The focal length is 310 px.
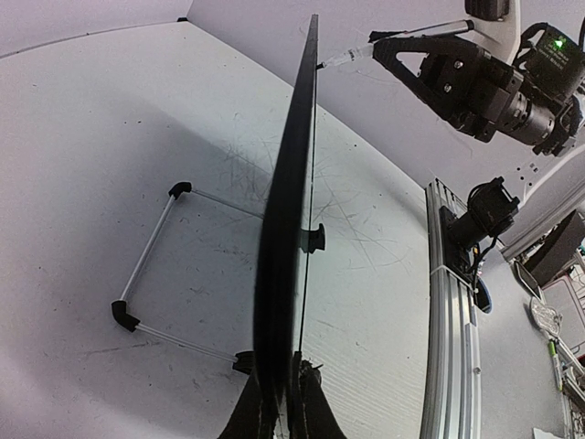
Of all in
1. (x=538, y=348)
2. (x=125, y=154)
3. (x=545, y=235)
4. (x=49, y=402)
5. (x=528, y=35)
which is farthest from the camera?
(x=545, y=235)

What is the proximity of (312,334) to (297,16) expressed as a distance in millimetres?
648

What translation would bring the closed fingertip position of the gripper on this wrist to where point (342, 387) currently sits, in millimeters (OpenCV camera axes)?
(54, 110, 164)

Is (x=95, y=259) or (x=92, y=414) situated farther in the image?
(x=95, y=259)

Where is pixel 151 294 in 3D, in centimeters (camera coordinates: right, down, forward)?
(-10.7, 6.5, 22.8)

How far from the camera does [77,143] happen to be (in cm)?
27.5

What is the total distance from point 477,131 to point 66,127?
40.1cm

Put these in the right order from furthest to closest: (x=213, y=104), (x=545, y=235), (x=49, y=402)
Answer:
(x=545, y=235), (x=213, y=104), (x=49, y=402)

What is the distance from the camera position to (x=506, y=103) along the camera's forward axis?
18.5 cm

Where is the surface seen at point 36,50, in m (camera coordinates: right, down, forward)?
(-0.371, -0.243, 0.316)

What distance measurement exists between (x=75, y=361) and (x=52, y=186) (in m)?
0.16

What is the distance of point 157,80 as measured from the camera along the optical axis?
0.42 m

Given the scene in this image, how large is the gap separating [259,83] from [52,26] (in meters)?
0.41

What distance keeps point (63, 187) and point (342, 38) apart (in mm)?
613

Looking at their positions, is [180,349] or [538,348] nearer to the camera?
[180,349]

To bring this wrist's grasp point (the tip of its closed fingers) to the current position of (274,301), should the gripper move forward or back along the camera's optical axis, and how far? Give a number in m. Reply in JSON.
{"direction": "back", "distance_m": 0.033}

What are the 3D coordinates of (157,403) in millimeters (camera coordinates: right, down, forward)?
(-88, 132, 176)

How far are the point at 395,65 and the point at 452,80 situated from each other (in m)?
0.05

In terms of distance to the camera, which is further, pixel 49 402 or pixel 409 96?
pixel 409 96

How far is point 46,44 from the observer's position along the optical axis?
36.5 centimetres

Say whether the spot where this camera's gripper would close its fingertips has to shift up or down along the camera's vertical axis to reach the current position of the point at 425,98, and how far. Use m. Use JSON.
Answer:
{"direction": "up", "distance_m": 0.140}

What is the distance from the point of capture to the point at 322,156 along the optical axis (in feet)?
1.69

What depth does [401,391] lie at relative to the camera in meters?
0.28

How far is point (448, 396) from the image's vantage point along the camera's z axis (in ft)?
0.96

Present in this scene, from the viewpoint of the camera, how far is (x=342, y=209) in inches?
17.39

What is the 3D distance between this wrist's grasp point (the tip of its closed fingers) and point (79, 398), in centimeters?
16.3

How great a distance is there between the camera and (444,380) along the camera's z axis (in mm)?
309
